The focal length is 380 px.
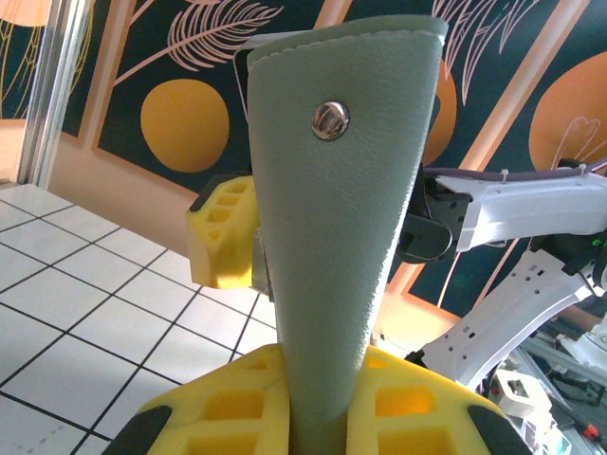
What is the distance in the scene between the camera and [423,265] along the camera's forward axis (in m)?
0.759

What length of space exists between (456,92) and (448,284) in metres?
0.373

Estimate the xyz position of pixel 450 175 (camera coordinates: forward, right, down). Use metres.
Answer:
(0.356, 0.141, -0.051)

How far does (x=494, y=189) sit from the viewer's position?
1.087ft

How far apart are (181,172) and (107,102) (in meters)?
0.193

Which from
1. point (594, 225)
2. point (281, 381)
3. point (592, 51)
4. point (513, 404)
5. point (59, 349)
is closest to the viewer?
point (281, 381)

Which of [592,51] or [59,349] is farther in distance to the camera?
[592,51]

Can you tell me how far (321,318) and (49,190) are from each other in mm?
908

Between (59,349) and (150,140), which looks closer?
(59,349)

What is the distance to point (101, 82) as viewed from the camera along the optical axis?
0.715 m

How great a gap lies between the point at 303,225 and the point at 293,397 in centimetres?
3.2

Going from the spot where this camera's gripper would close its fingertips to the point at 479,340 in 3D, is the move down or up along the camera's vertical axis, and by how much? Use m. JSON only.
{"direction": "down", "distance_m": 0.093}

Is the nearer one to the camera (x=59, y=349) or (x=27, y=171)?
(x=59, y=349)

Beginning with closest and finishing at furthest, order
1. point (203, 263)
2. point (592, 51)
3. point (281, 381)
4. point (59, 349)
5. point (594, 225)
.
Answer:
1. point (281, 381)
2. point (203, 263)
3. point (594, 225)
4. point (59, 349)
5. point (592, 51)

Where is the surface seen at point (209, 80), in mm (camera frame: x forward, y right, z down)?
(697, -173, -279)

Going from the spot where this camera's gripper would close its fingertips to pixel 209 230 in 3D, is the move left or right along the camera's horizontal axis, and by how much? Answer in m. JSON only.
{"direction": "left", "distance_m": 0.039}

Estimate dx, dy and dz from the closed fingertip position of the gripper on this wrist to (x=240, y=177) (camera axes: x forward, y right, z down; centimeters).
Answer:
(9.7, -3.3, -6.1)

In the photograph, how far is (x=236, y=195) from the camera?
176 millimetres

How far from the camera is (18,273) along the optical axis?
20.02 inches

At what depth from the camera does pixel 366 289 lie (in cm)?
6.2

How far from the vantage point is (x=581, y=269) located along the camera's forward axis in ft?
1.276

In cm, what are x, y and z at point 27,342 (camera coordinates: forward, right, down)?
(42.5, -31.3, 12.9)

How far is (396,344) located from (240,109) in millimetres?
581

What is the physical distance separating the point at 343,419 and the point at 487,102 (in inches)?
28.50

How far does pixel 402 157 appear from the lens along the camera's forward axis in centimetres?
5.8

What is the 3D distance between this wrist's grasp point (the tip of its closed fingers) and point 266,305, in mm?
633

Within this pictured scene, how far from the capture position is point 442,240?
0.951 feet
